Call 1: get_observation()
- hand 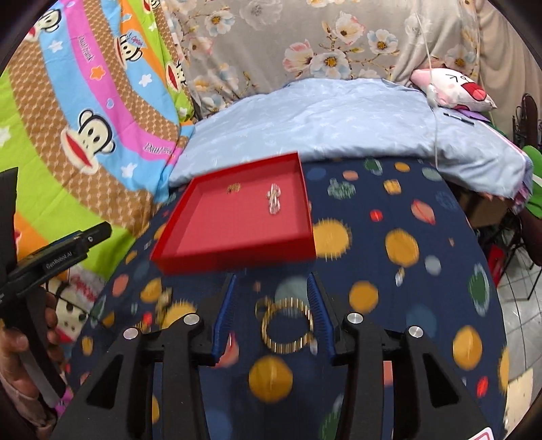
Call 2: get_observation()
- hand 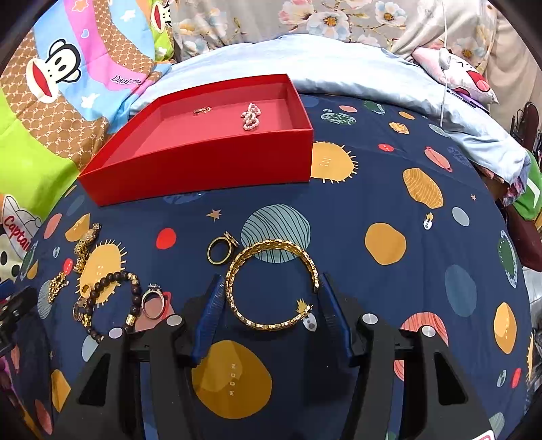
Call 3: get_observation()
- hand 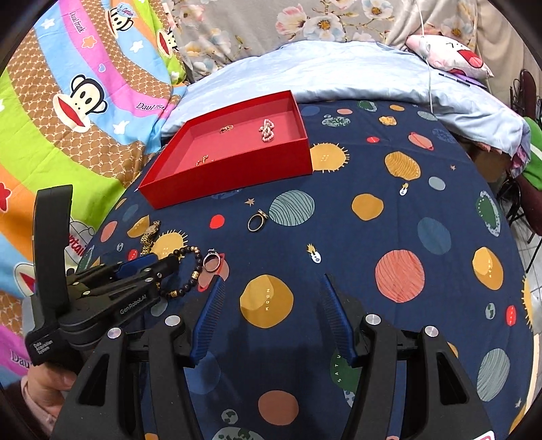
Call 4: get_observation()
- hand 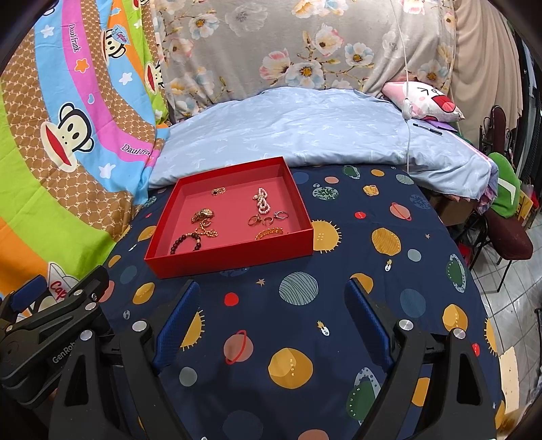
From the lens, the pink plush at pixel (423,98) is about 652 mm away.
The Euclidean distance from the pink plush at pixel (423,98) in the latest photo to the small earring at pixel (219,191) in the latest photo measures 1009 mm.
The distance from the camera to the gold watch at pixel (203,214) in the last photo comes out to 376 mm.
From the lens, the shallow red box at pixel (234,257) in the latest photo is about 271 mm away.
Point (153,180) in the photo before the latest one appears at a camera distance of 288 mm.
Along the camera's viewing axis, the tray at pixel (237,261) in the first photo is 269 mm out.
